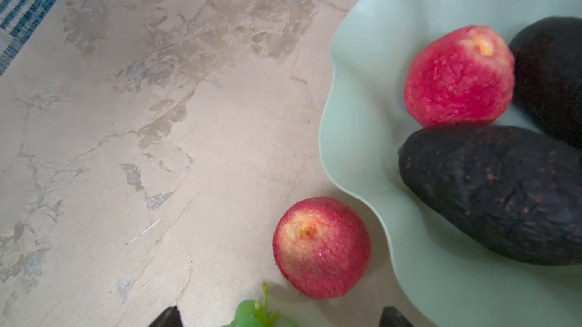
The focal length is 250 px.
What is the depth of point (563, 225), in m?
0.103
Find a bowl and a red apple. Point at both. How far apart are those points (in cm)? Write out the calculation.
Bowl: at (567, 314), depth ≈ 9.8 cm
Red apple: at (320, 244), depth ≈ 12.8 cm
Difference across the image ≈ 9.3 cm
Depth difference = 12.8 - 9.8 = 3.0 cm
Total distance = √(difference across the image² + depth difference²) = √(9.3² + 3.0²) = 9.8 cm
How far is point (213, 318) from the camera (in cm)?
18.2
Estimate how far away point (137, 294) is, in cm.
20.3
